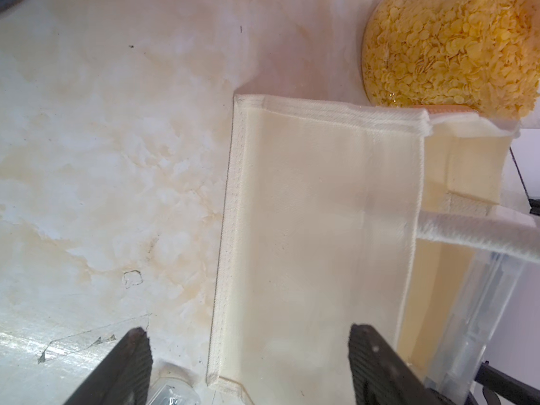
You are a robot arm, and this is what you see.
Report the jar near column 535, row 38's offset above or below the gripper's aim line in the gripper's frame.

Up 6.1 centimetres

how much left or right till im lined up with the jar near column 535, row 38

Right 21.7 centimetres

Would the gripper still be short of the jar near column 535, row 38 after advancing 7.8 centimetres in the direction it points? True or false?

True

